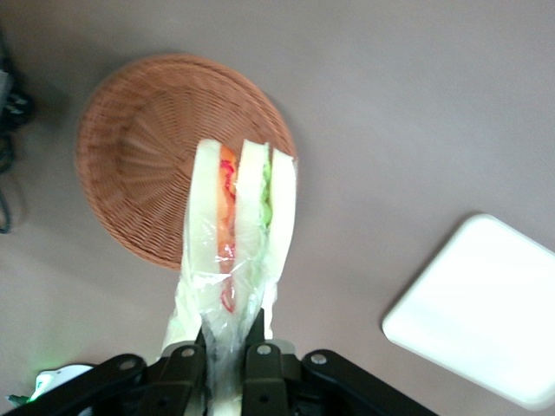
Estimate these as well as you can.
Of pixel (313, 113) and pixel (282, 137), pixel (282, 137) is higher.
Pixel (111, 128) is 2.7 centimetres above the table.
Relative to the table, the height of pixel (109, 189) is 3.2 centimetres.
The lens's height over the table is 48.8 centimetres.
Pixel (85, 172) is 5.6 centimetres above the table.
